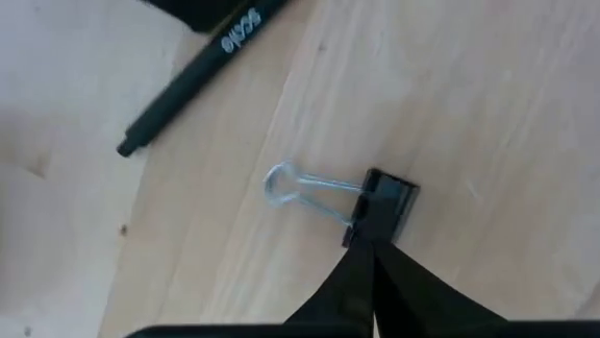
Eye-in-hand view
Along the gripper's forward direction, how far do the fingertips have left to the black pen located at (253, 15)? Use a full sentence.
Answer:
Measured along the approach axis, the fingertips are short of the black pen located at (253, 15) by 0.038 metres.
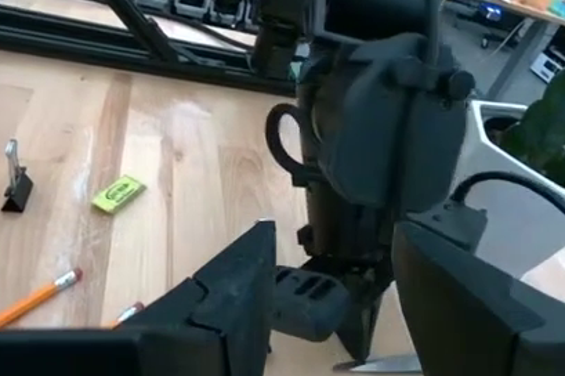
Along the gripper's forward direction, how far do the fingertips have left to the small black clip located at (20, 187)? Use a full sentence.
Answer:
Measured along the approach axis, the fingertips are short of the small black clip located at (20, 187) by 0.217 metres.
